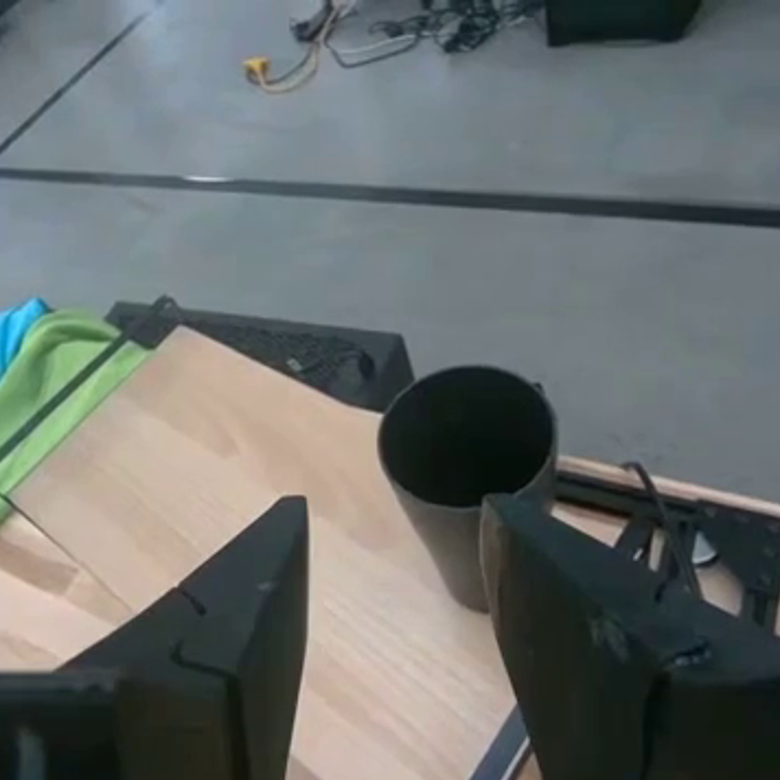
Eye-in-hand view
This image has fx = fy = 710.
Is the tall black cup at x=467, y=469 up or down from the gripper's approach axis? down
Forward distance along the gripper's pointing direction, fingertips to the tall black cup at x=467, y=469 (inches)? 9.5
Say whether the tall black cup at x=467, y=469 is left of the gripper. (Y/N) N
